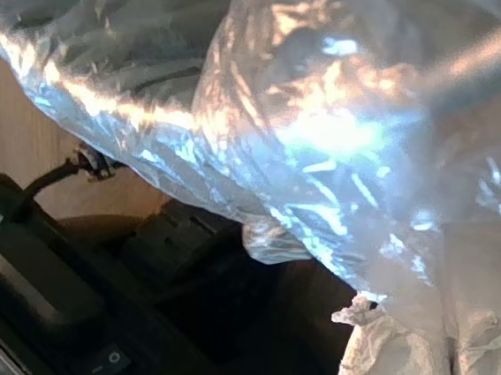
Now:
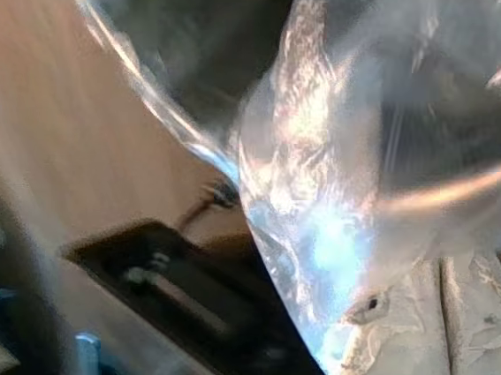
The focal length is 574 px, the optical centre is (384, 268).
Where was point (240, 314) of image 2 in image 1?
[80, 303]
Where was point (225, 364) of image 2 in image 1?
[45, 363]
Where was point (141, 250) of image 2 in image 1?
out of view
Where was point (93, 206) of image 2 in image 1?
out of view
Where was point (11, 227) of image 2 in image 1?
out of view
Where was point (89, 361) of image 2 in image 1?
out of view
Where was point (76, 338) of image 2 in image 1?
out of view
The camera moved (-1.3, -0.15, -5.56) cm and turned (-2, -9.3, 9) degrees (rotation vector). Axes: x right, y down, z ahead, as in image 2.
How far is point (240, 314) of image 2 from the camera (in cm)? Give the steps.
Same point in image 1: (80, 303)
Lens distortion: small
With the camera's turn undone = (80, 303) rotated by (2, 9.3, -9) degrees = (198, 318)
Parallax in x = 198 - 240 = -42 px
Pixels from centre = 198 - 384 = -186 px
Depth = (focal length * move right - pixels from centre * move ahead) / parallax = (574 * (-1.3) - (-186) * (-5.56)) / (-42) = (-746.2 - 1034.16) / (-42) = -1780.36 / (-42) = 42.4 cm
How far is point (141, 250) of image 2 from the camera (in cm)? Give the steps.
Same point in image 1: out of view, so can't triangulate
Estimated depth: about 47.6 cm
